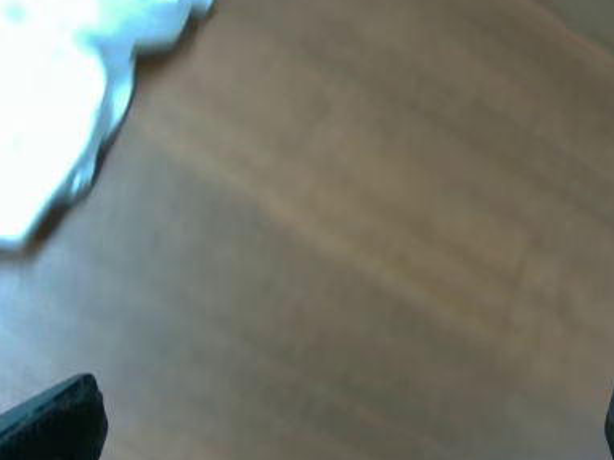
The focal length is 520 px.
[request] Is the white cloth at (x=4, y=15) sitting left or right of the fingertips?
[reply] Left, that's it.
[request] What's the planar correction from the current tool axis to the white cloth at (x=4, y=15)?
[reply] Go 0.169 m left and 0.050 m up.
